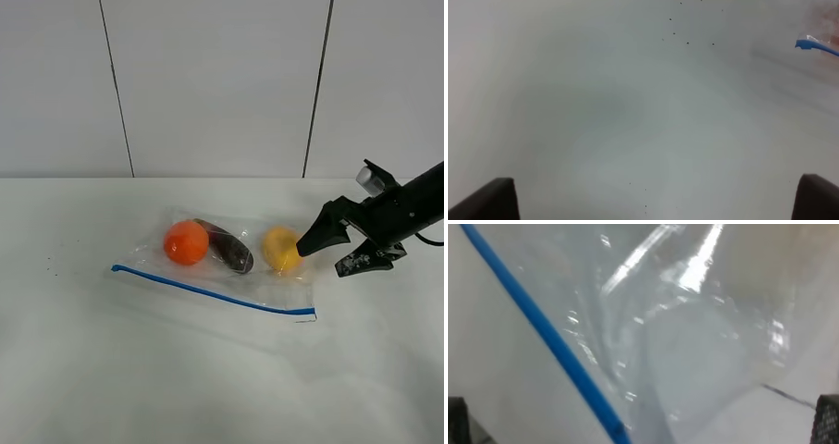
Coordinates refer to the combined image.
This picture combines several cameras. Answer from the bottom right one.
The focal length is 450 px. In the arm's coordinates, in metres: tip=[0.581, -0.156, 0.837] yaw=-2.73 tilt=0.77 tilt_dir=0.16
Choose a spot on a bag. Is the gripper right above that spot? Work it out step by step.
Bag: pixel (685, 326)
Spot straight below the gripper: (821, 335)
Offset right in the picture ≈ -0.076 m
Offset up in the picture ≈ -0.008 m, after correcting for the viewing angle (in raw pixels, the point is above the landing spot)
Picture right, in the arm's axes = (cos(yaw), sin(yaw)) = (cos(-2.73), sin(-2.73)) = (-0.916, -0.400)
Picture up, in the arm's axes = (-sin(yaw), cos(yaw)) = (0.400, -0.916)
Move = offset right · picture right + offset up · picture up = -0.076 · (-0.916, -0.400) + (-0.008) · (0.400, -0.916) = (0.066, 0.038) m
New position = tip + move = (0.581, -0.156) + (0.066, 0.038) = (0.647, -0.118) m
Length of the move = √(0.066² + 0.038²) = 0.076 m
Lined up (within 0.02 m)? 0.076 ≥ 0.02, so no
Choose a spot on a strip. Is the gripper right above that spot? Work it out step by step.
Strip: pixel (535, 318)
Spot straight below the gripper: (821, 335)
Offset right in the picture ≈ -0.225 m
Offset up in the picture ≈ -0.026 m, after correcting for the viewing angle (in raw pixels, the point is above the landing spot)
Picture right, in the arm's axes = (cos(yaw), sin(yaw)) = (cos(-2.73), sin(-2.73)) = (-0.916, -0.400)
Picture up, in the arm's axes = (-sin(yaw), cos(yaw)) = (0.400, -0.916)
Move = offset right · picture right + offset up · picture up = -0.225 · (-0.916, -0.400) + (-0.026) · (0.400, -0.916) = (0.196, 0.114) m
New position = tip + move = (0.581, -0.156) + (0.196, 0.114) = (0.777, -0.042) m
Length of the move = √(0.196² + 0.114²) = 0.227 m
Lined up (within 0.02 m)? 0.227 ≥ 0.02, so no
